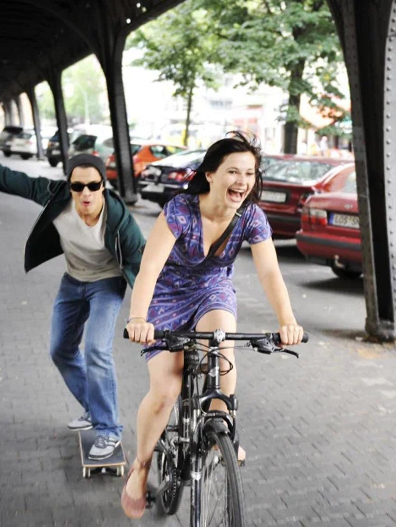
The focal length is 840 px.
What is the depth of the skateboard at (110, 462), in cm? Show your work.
Endpoints: (79, 455), (125, 455)
True size ≈ 24.1 cm
Size in pixels = 125 - 79 = 46 px
Distance = focal length · true size / size in pixels = 840 · 24.1 / 46 = 440.1 cm
